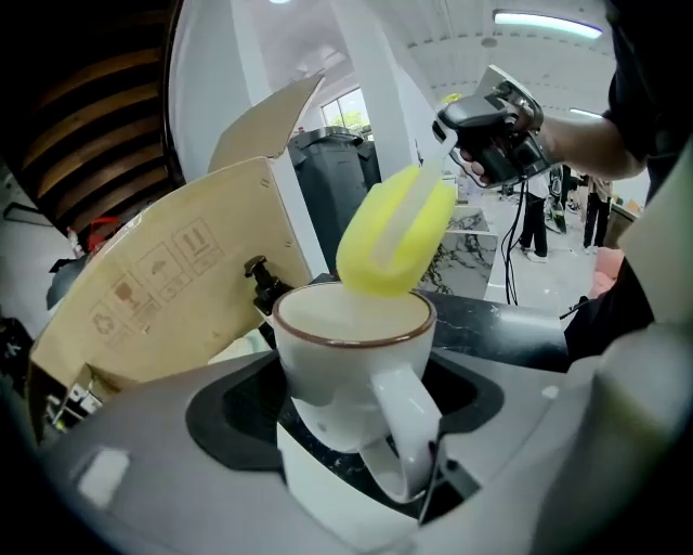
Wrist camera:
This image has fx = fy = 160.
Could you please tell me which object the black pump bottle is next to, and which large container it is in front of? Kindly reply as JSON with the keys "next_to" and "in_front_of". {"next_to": "white mug", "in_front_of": "cardboard box"}
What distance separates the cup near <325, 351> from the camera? ~0.062 m
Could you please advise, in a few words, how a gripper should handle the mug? Grip it gently, as it may chip.
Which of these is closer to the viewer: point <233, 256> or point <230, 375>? point <230, 375>
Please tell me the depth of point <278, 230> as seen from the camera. ~0.286 m
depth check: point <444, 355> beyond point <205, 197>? no
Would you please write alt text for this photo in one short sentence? A yellow sponge brush is held above a white mug with a brown rim, beside an open cardboard box.
